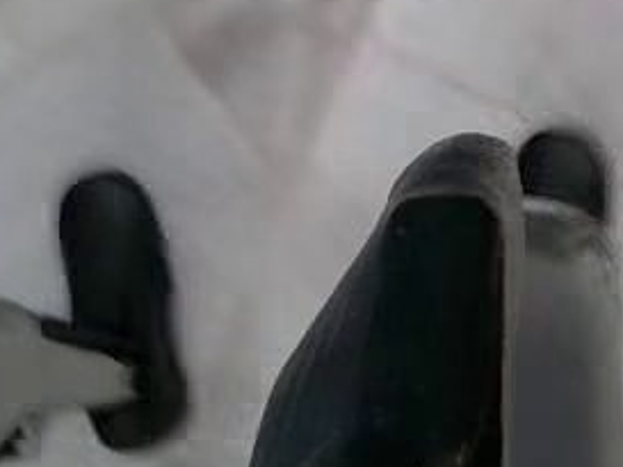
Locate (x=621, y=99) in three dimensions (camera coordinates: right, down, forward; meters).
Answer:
(0.210, -0.090, 0.598)

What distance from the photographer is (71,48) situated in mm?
673

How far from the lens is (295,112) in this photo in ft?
2.129

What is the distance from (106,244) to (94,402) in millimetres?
112

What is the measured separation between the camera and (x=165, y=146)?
671 mm

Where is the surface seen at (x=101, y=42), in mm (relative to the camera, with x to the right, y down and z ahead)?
(-145, -136, 668)

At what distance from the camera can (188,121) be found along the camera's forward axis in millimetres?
665

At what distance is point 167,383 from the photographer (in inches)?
26.57

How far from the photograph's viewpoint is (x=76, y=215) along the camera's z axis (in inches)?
26.48

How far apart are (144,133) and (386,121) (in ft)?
0.560

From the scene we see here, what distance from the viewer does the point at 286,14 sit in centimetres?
63.9

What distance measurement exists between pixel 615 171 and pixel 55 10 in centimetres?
40.7

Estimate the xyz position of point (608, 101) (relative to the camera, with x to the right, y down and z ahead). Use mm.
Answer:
(201, -89, 600)

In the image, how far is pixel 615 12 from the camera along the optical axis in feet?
1.934

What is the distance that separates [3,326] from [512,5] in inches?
14.31

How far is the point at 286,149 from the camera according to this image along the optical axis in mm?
654
